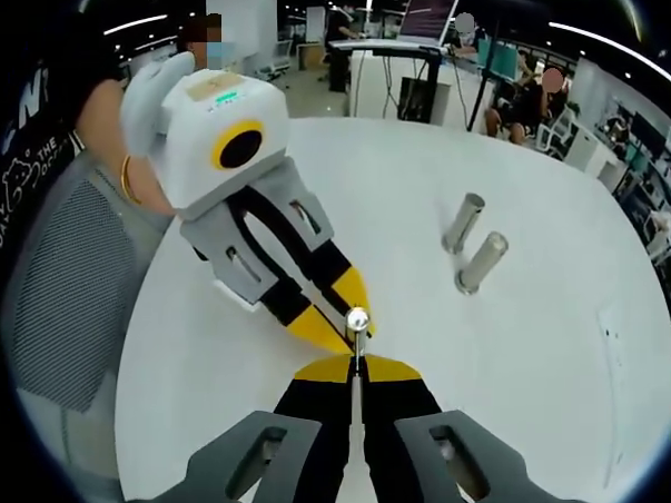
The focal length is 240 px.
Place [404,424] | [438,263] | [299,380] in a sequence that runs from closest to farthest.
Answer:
[404,424], [299,380], [438,263]

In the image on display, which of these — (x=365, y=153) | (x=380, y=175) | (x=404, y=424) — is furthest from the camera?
(x=365, y=153)

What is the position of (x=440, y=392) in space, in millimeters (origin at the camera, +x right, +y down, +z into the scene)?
(78, 107, 142)

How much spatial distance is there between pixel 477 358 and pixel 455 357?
0.073 ft

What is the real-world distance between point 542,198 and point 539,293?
22.5 cm

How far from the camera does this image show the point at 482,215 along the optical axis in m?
0.256

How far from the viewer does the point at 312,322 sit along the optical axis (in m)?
0.129

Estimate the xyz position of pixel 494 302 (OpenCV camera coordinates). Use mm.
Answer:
(152, 49, 185)

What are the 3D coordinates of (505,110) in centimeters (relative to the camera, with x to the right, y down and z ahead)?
(151.4, -127.4, 141.2)

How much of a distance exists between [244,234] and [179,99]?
0.272 ft

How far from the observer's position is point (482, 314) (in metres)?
0.179

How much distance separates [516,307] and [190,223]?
28.0 cm

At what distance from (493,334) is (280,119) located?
0.738 ft

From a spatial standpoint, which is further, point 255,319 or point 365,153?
point 365,153

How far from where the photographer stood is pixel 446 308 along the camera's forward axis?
0.607 ft

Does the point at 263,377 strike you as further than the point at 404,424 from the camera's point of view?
Yes

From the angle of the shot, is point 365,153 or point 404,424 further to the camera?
point 365,153

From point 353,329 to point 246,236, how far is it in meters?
0.079

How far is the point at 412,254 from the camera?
22.1 centimetres

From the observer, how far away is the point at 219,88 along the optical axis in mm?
71

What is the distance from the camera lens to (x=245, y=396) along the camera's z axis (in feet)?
0.469

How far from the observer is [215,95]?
6.9 centimetres

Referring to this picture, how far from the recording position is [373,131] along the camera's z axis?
1.266 ft
